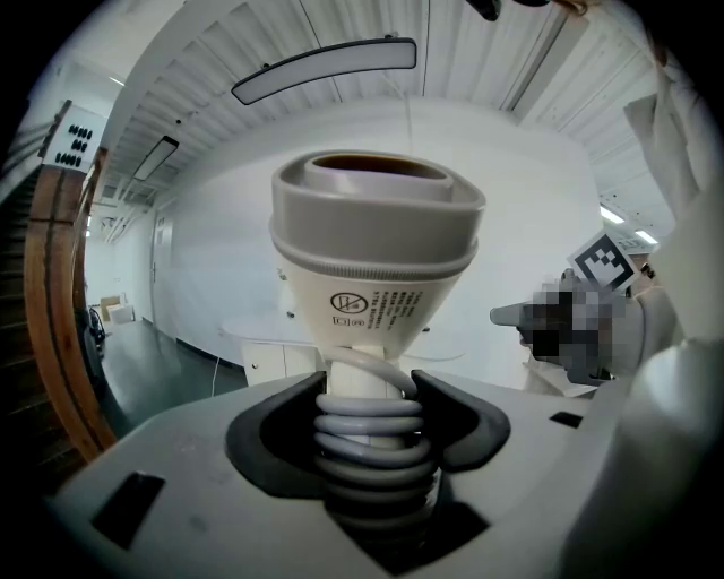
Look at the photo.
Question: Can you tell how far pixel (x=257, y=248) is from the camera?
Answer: 1.24 metres

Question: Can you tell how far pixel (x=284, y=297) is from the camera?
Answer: 0.99 metres

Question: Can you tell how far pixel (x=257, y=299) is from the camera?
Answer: 1.28 metres

